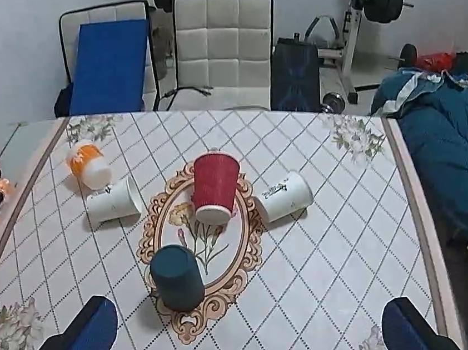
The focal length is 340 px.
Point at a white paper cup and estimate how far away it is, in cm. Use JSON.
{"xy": [289, 196], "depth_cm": 59.8}
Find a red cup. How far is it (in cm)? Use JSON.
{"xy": [215, 169], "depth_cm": 60.9}
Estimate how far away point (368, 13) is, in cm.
186.6
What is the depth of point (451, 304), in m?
0.520
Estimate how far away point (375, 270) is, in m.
0.568
